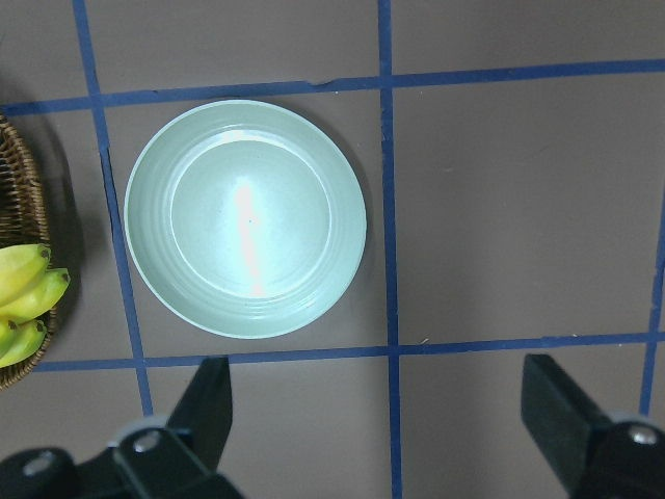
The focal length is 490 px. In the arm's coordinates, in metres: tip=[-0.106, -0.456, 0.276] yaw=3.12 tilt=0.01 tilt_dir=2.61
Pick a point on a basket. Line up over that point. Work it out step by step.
Basket: pixel (11, 155)
Going straight down, the gripper lands at: (358, 231)
Gap right in the image ≈ -0.285 m
Gap up in the image ≈ 0.068 m
Image right, in the arm's axes = (cos(yaw), sin(yaw)) = (cos(3.12), sin(3.12)) = (-1.000, 0.022)
Image up, in the arm's axes = (-sin(yaw), cos(yaw)) = (-0.022, -1.000)
Move = gap right × image right + gap up × image up = -0.285 × (-1.000, 0.022) + 0.068 × (-0.022, -1.000) = (0.284, -0.074) m
Goal = tip + move = (-0.106, -0.456) + (0.284, -0.074) = (0.178, -0.530) m
Distance to move = √(0.284² + (-0.074)²) = 0.293 m
Already lined up (within 0.02 m)? 0.293 ≥ 0.02, so no
